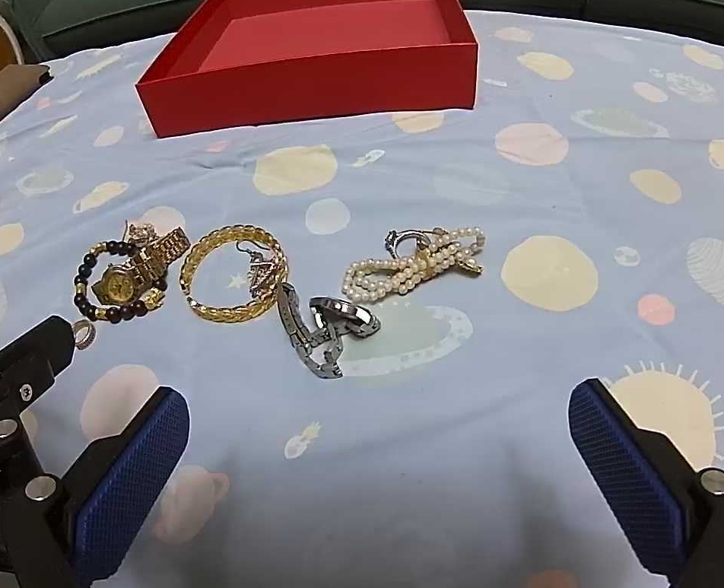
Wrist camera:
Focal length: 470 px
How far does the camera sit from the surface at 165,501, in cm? 16.9
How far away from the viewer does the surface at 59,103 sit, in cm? 40.1
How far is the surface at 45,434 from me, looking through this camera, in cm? 18.9
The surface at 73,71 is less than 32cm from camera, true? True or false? False
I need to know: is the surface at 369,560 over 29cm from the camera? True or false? False
